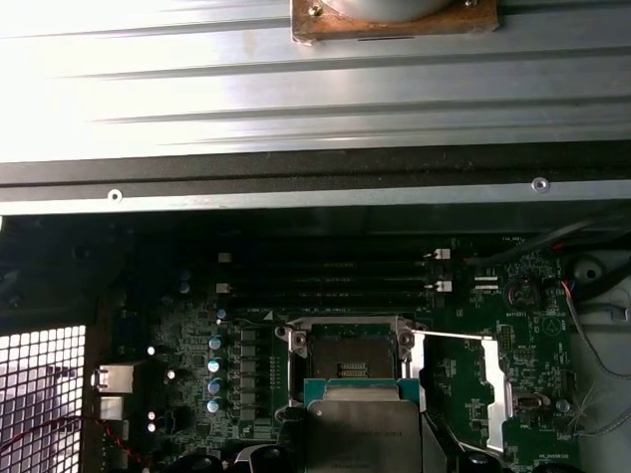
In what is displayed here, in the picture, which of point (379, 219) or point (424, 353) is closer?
point (379, 219)

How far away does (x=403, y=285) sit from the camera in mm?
262

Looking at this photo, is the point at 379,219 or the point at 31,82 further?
the point at 31,82

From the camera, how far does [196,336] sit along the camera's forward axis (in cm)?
27.0

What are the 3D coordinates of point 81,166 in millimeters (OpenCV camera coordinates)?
(-80, -24, 133)

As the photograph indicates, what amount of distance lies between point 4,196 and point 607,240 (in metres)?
0.341

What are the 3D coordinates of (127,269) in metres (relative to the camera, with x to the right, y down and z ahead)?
(-0.132, 0.023, 0.274)

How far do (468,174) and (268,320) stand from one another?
18.2cm

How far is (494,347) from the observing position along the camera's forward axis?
8.07 inches

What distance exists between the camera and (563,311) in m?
0.255

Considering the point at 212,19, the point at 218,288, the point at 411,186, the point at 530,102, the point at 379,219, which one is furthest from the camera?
the point at 212,19

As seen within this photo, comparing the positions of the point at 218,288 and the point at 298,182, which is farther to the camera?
the point at 218,288

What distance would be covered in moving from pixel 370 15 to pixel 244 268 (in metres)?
0.211

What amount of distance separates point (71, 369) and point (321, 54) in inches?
11.07

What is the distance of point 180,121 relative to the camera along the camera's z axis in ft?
1.028

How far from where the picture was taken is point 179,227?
25.4 centimetres

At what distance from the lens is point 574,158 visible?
0.394 feet

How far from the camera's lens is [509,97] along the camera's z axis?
0.969ft

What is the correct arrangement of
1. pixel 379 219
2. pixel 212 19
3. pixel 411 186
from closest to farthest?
pixel 411 186, pixel 379 219, pixel 212 19

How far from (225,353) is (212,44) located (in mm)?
243

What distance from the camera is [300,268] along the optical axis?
0.269m

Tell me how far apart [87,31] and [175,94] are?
0.333 feet

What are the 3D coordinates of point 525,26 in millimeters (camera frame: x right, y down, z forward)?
(162, -162, 302)
